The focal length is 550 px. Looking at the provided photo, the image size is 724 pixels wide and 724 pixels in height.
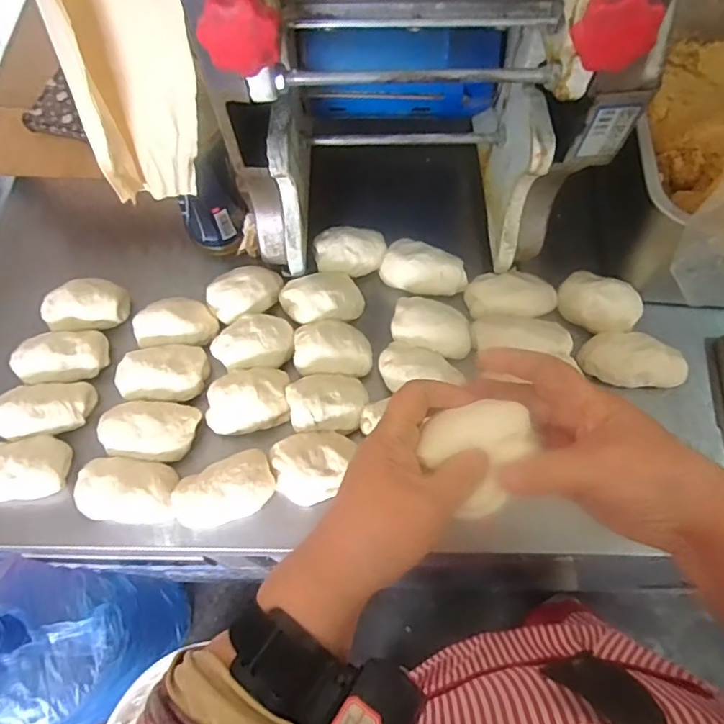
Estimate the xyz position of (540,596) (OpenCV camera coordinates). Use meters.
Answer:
(0.373, 0.492, 1.150)

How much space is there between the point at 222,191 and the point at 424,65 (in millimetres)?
227

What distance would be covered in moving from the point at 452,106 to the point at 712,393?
0.38 metres

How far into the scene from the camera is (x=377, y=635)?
3.796 ft

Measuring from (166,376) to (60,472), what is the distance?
12.4 cm

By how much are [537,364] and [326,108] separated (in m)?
0.36

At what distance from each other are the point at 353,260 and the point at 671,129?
33.1cm

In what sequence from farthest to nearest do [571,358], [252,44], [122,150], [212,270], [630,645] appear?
[212,270] → [571,358] → [122,150] → [630,645] → [252,44]

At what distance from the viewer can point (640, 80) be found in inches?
14.28

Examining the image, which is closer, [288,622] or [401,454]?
[288,622]

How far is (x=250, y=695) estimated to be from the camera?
0.25 m

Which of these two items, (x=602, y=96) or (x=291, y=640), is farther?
(x=602, y=96)

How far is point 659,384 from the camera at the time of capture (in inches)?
20.65

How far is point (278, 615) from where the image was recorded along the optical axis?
0.884 feet

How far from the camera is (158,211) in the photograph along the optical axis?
0.63 meters

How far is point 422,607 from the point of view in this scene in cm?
118.4

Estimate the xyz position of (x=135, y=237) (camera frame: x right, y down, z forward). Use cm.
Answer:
(-25.6, -14.1, 62.2)

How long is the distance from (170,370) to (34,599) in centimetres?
57.7

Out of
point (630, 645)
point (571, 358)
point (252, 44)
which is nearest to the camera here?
point (252, 44)

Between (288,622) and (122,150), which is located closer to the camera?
(288,622)

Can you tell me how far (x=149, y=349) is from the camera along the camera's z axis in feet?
1.72

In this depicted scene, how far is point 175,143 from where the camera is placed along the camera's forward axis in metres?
0.46

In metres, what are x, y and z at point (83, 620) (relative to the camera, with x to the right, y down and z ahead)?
(-0.415, 0.386, 0.819)
